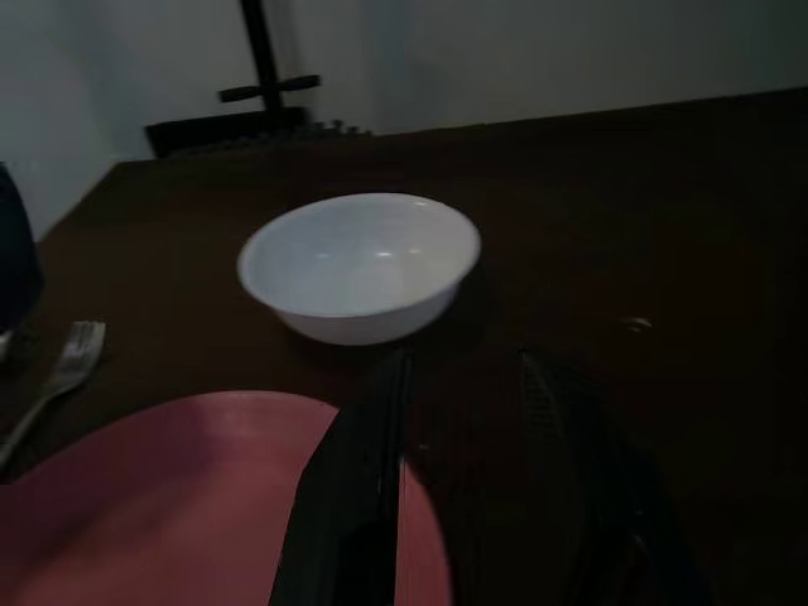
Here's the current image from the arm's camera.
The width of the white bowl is 6.1 in.
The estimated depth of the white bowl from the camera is 15.2 in.
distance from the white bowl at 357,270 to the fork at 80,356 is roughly 8.1 in
